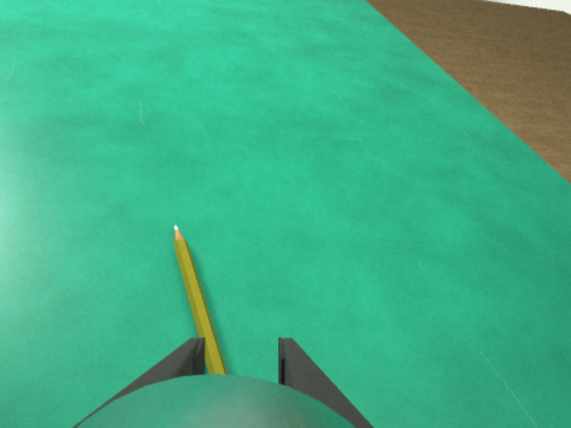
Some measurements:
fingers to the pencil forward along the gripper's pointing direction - 0.047 meters
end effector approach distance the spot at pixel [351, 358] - 0.046 meters
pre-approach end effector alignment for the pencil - 0.022 meters left, 0.004 meters up
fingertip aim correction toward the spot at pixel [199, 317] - 0.021 meters left, 0.000 meters up
